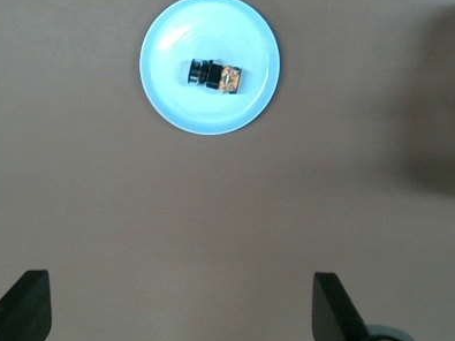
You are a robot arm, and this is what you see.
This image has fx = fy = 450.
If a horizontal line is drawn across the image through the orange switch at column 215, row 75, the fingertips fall below it.
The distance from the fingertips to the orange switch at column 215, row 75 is 0.444m.
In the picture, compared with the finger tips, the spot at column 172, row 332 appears lower.
